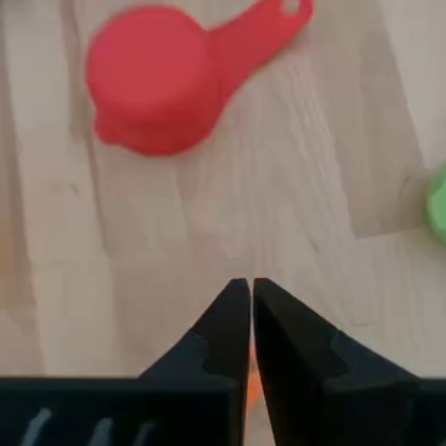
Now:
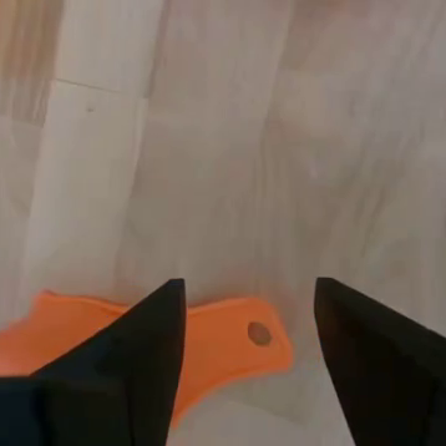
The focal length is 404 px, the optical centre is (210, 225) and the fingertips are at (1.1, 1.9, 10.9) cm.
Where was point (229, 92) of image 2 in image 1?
[158, 228]
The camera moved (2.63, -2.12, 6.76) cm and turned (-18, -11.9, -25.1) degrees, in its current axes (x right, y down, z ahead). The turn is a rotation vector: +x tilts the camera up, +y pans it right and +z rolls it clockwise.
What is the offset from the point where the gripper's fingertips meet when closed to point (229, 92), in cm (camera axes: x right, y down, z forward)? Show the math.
Match in image 1: (158, 228)
Lens distortion: small
Corrected for the turn = (158, 228) rotated by (18, 11.9, 25.1) degrees = (272, 96)
Parallax in x = 272 - 229 = 43 px
Pixels from centre = 272 - 210 = 62 px
Depth = (focal length * move right - pixels from centre * move ahead) / parallax = (404 * 2.63 - 62 * 6.76) / 43 = (1062.52 - 419.12) / 43 = 643.4 / 43 = 15.0 cm
Right of the camera = (x - centre x) * depth / focal length = (229 - 210) * 15.0 / 404 = 0.7 cm
Down from the camera = (y - centre y) * depth / focal length = (92 - 225) * 15.0 / 404 = -4.9 cm
Offset = (right, down, depth) - fingertips = (0.7, -4.9, 15.0) - (1.1, 1.9, 10.9) = (-0.4, -6.8, 4.1) cm
If I closed now, would that point be between the fingertips? no
